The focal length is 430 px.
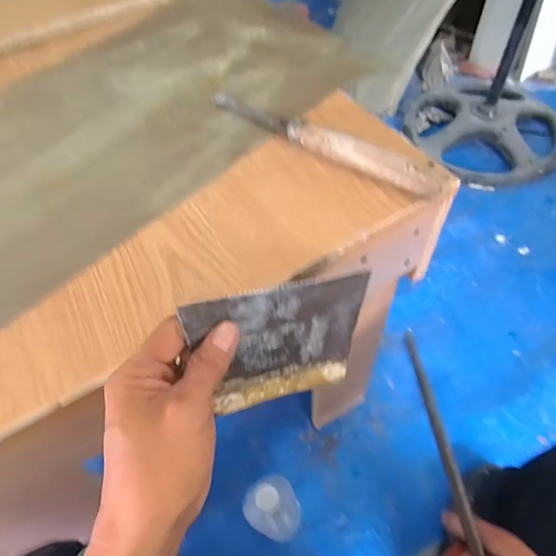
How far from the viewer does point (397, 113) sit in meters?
1.458

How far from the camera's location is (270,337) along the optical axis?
0.324 metres

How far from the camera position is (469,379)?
0.915 meters

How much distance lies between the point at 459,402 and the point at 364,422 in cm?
20.4

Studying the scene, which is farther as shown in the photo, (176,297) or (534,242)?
(534,242)

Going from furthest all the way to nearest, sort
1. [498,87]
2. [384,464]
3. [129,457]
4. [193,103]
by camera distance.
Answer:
[498,87]
[384,464]
[193,103]
[129,457]

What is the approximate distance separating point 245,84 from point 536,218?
99.0 centimetres

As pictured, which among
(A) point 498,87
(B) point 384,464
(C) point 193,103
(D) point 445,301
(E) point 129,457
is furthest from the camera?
(A) point 498,87

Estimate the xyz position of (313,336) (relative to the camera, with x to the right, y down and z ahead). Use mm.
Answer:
(28, 46, 342)

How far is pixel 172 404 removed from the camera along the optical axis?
9.97 inches

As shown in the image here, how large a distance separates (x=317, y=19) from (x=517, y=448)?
175.4 centimetres

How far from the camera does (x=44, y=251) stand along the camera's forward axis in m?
0.386

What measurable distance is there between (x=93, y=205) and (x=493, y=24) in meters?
1.566

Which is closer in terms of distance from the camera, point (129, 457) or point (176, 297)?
point (129, 457)

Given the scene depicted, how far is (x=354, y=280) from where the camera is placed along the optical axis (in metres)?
0.334

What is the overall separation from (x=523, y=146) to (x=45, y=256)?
4.466 feet

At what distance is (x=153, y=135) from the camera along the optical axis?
0.465 metres

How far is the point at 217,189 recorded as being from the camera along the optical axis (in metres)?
0.419

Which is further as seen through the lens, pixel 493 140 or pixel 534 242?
pixel 493 140

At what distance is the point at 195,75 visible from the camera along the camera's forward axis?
527 millimetres

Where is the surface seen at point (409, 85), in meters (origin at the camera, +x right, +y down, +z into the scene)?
(0.454, -0.665, 1.489)

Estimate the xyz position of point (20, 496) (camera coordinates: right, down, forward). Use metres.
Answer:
(-0.233, 0.198, 0.390)

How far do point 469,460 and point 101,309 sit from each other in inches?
30.81
